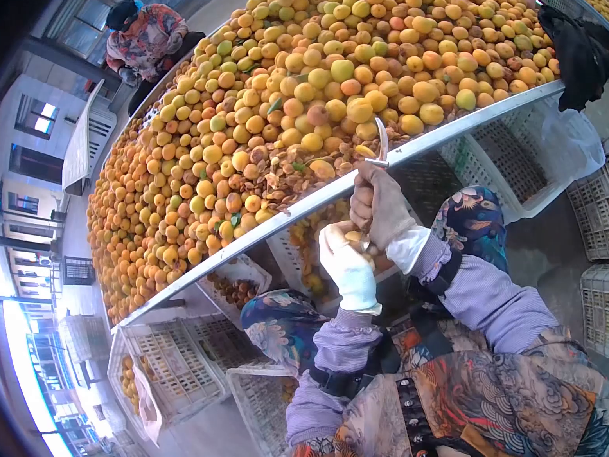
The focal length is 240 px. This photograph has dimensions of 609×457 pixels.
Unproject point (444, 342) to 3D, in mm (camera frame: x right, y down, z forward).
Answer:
(204, 170, 284)

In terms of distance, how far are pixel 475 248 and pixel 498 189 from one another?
333 mm

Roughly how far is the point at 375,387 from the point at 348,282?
0.480 ft

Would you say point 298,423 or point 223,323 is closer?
point 298,423

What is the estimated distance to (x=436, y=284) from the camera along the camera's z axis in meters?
0.281

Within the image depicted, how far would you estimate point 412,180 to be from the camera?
0.785 meters

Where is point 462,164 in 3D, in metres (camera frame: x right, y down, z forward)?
(0.494, -0.208, 0.622)

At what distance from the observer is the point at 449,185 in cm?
69.5

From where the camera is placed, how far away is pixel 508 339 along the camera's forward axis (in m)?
0.182

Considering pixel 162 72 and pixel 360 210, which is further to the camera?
pixel 162 72

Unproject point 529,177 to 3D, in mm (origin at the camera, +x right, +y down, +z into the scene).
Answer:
(824, -202, 579)

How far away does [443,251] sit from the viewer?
272mm

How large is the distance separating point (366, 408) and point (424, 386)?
3.50 inches

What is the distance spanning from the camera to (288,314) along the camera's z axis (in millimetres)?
431

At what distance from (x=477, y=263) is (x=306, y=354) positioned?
1.087ft

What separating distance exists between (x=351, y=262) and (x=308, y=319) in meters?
0.191

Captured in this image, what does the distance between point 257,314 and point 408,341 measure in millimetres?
275

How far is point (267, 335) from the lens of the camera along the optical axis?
1.342 feet

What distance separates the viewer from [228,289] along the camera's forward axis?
1.015m

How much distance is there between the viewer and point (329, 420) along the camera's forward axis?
0.250 metres
